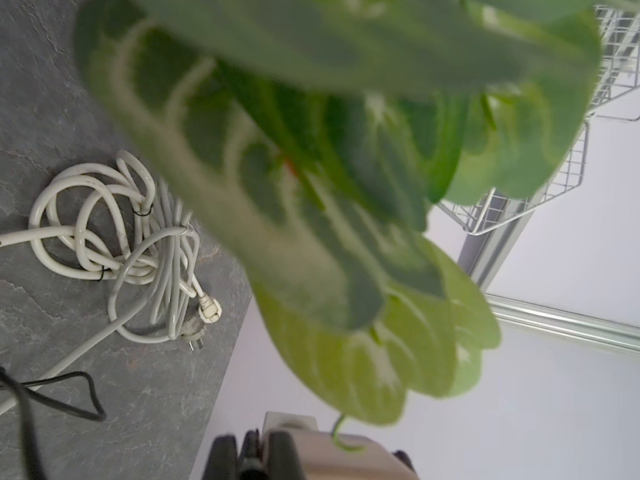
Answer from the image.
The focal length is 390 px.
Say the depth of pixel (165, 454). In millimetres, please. Approximately 522 mm.
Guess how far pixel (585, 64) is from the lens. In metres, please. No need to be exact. Approximately 0.10 m.
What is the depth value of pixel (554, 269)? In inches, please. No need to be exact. Approximately 28 in.
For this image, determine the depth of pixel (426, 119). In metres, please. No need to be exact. Approximately 0.08 m.
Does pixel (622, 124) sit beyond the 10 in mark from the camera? Yes.
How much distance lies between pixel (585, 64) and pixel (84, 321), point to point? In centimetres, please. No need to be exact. Approximately 36 cm.
